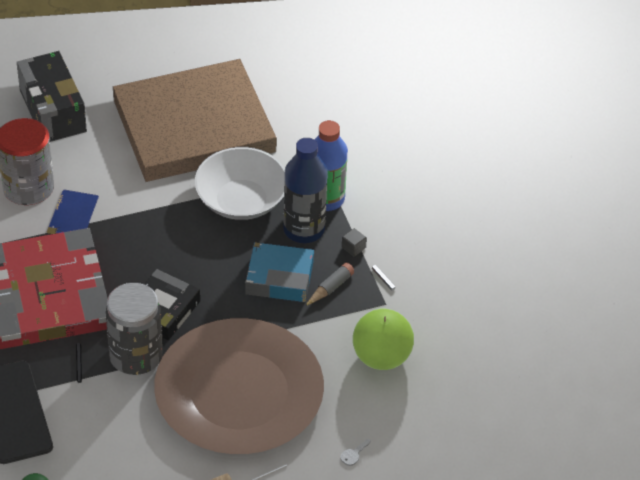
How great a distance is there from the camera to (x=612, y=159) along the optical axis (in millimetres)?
2942

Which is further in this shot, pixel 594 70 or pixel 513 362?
pixel 594 70

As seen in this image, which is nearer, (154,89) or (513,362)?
(513,362)

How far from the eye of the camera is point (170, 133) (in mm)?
2908

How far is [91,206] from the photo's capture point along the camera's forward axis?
2850 mm

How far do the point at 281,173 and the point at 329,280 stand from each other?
0.20 meters

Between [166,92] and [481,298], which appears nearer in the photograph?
[481,298]

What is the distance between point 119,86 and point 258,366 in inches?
21.48

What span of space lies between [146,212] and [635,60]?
0.81m

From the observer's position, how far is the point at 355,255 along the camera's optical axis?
2801 millimetres

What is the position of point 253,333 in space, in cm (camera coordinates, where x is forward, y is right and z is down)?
(269.1, -9.0, 12.6)

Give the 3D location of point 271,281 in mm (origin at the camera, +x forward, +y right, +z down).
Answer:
(2733, -66, 57)

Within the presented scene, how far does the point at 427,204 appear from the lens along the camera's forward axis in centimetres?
287.3

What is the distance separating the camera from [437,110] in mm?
2999

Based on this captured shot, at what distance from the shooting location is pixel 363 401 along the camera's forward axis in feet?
8.65

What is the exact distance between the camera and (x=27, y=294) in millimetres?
2706

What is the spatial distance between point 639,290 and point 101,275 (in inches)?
29.38
